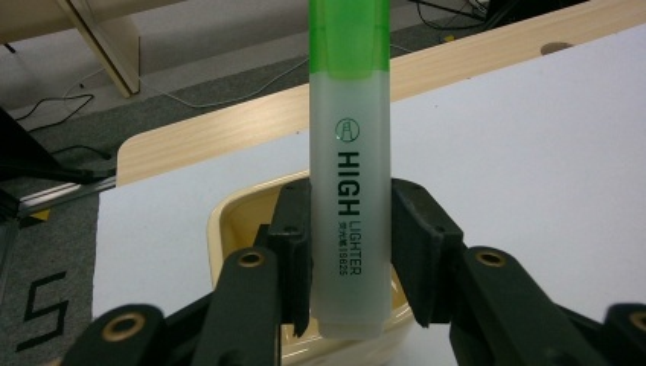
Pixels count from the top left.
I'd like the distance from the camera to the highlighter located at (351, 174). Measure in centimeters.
9.2cm
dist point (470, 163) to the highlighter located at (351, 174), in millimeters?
241mm
